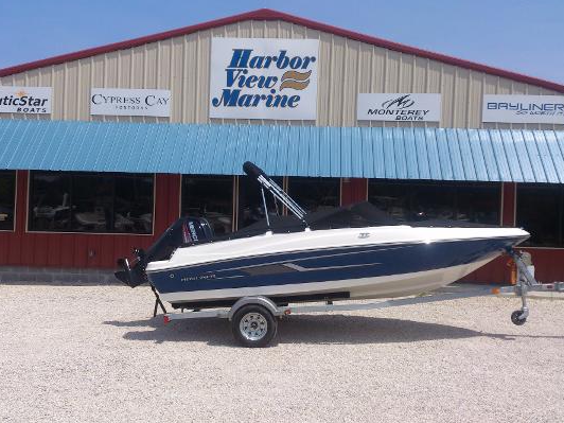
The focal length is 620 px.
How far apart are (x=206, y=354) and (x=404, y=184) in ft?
22.8

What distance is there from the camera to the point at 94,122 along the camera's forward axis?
13359 millimetres

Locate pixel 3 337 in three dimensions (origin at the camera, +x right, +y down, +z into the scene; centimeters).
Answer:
(-361, 164, 802)

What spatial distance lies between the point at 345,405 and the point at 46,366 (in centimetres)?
329

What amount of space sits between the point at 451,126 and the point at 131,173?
6.81 metres

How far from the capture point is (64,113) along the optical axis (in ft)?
44.4

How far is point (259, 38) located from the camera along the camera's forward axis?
43.9 feet

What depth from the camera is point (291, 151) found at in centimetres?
1245

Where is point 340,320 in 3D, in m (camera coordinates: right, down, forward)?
(0.89, 1.66, 9.41)

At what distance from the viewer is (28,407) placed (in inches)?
208

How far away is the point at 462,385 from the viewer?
242 inches

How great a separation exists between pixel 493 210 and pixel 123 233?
308 inches

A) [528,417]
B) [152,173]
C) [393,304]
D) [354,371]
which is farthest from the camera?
[152,173]

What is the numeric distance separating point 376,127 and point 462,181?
2.10 m

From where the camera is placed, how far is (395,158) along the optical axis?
12.3 meters

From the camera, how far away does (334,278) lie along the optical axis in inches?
310

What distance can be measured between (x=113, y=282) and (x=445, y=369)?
8.28 meters

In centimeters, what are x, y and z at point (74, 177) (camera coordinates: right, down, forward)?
(-444, -73, 1328)

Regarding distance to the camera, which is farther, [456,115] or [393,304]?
[456,115]

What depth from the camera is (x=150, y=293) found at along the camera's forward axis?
1204 centimetres

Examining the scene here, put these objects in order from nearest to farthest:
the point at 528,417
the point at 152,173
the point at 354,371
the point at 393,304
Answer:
the point at 528,417 → the point at 354,371 → the point at 393,304 → the point at 152,173

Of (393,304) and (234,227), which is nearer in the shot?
(393,304)
